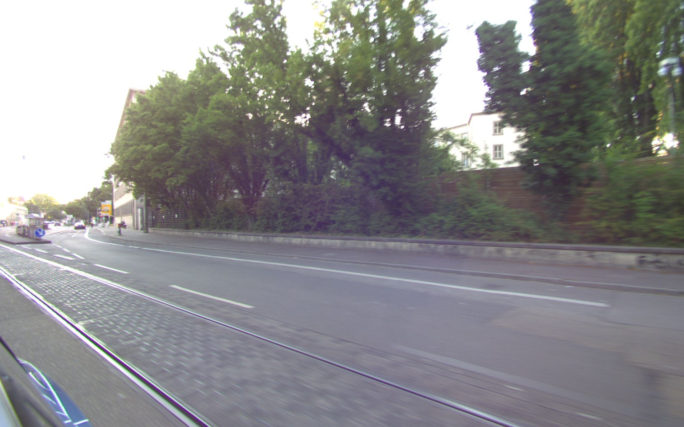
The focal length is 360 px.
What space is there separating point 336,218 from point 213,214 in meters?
14.6

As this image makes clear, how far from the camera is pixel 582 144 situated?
10.4m

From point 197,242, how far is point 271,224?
7.81 metres

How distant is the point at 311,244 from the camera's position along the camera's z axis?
56.2ft

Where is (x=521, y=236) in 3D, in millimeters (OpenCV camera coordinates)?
(5743, 705, 11539)

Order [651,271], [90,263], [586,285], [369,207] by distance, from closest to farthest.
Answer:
[586,285] < [651,271] < [90,263] < [369,207]

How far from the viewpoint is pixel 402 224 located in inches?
592

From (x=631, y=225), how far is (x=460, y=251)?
177 inches

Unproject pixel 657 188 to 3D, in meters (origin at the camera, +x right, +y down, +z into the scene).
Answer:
(9.31, -0.72, 10.70)

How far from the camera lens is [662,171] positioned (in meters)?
9.54

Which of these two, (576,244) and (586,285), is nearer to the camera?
(586,285)

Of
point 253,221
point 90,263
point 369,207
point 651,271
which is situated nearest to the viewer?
point 651,271

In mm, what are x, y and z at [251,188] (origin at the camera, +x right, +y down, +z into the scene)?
(-5865, -1578, 22992)

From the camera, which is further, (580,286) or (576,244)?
(576,244)

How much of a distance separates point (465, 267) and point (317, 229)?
30.3 ft

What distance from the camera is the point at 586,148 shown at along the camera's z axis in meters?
11.0

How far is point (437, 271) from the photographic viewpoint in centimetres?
1013

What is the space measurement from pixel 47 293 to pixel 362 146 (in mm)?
9820

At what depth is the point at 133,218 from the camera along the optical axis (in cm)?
5262

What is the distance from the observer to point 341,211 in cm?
1721

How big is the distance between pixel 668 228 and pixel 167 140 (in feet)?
84.4

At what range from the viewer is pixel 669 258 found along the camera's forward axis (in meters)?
8.50

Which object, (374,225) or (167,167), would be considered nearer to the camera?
(374,225)
